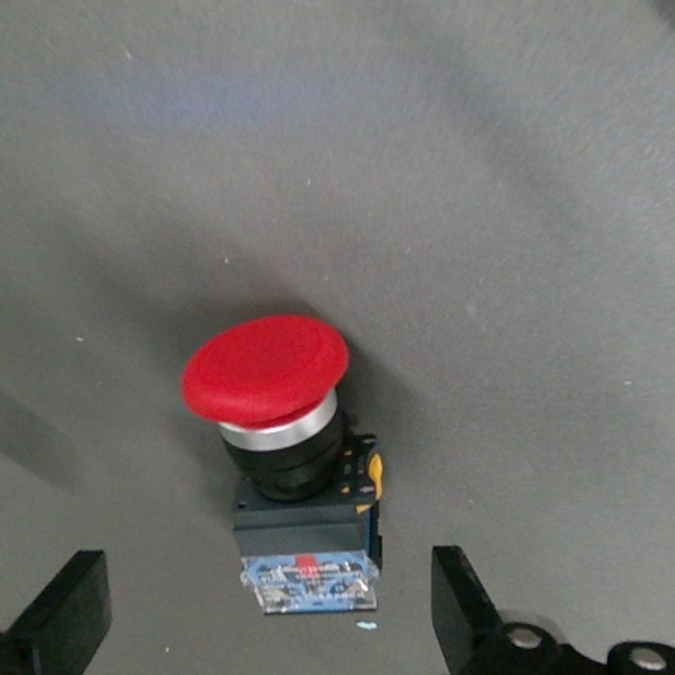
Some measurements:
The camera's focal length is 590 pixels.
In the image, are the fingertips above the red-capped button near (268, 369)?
Nope
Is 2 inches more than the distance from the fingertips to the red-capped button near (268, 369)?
Nope
